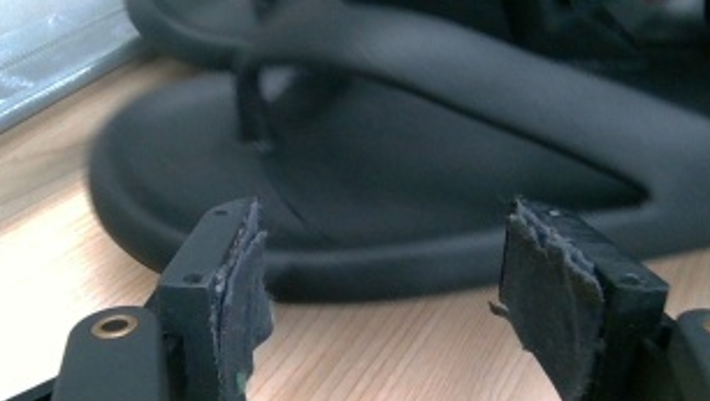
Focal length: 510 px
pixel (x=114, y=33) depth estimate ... 0.248m.
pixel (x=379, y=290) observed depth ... 0.157m.
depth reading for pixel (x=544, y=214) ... 0.097m.
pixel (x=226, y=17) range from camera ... 0.236m.
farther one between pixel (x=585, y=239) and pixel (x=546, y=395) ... Pixel (x=546, y=395).
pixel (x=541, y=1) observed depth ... 0.188m.
